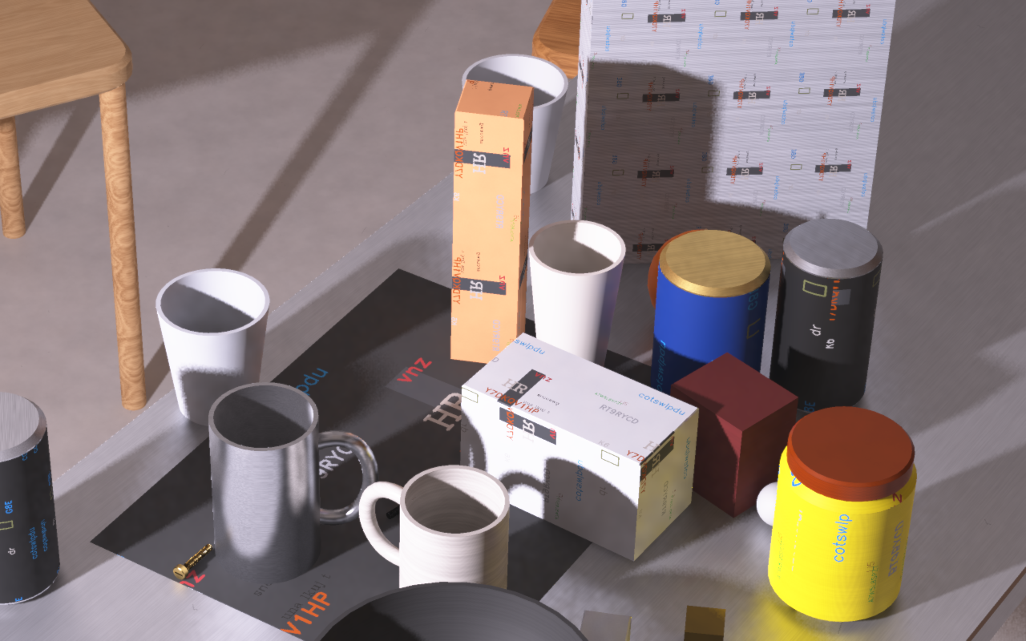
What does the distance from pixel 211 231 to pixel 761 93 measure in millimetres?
1606

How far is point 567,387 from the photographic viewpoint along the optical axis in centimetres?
176.3

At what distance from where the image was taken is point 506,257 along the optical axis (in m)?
1.854

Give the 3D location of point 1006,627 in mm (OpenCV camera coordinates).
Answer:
(518, 323, 2904)

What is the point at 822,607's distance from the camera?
170.0cm

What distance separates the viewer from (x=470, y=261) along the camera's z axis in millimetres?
1861

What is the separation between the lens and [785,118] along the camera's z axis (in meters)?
1.946

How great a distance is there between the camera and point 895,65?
7.356 feet

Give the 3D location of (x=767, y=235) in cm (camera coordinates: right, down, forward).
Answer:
(18.5, -6.1, 200.7)

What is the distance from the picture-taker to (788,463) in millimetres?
1675

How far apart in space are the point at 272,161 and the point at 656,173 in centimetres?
166.0

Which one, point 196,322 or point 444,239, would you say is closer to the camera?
point 196,322

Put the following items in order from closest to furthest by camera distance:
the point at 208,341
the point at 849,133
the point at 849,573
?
the point at 849,573 → the point at 208,341 → the point at 849,133

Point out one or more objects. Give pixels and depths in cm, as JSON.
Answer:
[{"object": "mug", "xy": [272, 481], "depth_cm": 167.7}, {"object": "cup", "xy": [575, 285], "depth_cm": 183.7}]

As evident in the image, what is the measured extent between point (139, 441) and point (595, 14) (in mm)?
421

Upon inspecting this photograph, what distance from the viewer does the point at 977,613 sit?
1.723 meters

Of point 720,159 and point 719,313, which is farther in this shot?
point 720,159

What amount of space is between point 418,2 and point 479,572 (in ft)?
7.625
